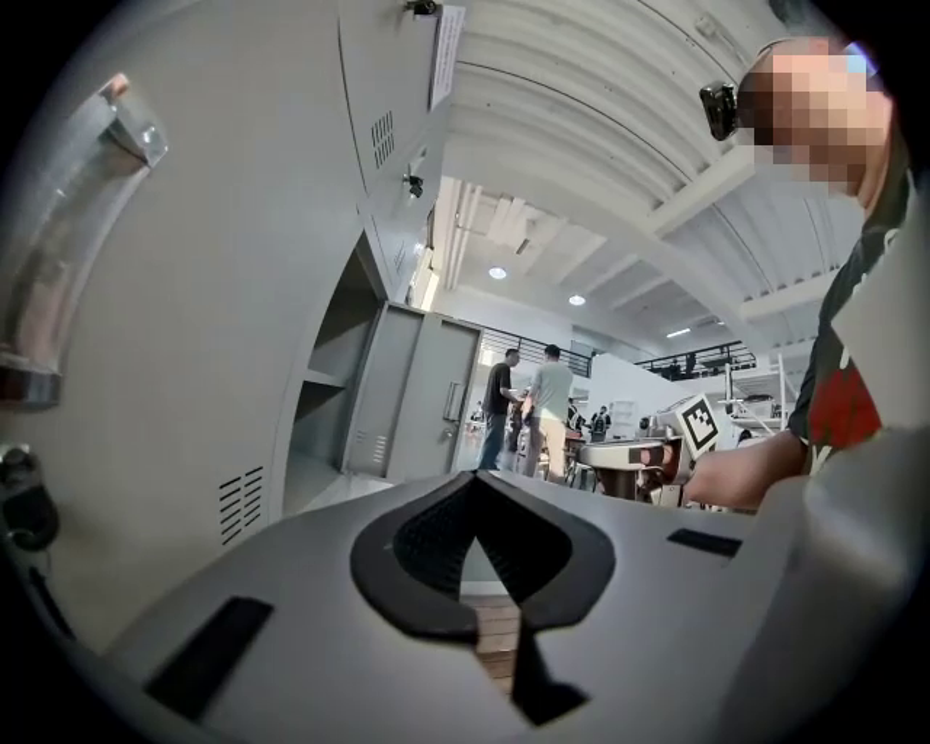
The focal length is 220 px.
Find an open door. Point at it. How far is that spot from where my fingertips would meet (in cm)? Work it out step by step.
Where the fingertips would meet: at (480, 466), depth ≈ 11.0 cm
Open door: at (423, 401), depth ≈ 50.8 cm
Ahead = object depth - fingertip depth = 50.8 - 11.0 = 39.8 cm
Right of the fingertips ≈ -10.7 cm
Down from the fingertips ≈ 3.2 cm
Total distance = sqrt(ahead^2 + right^2 + down^2) = sqrt(39.8^2 + (-10.7)^2 + 3.2^2) = 41.3 cm
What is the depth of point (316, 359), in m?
0.500
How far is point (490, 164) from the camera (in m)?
1.128
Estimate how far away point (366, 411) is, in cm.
47.7
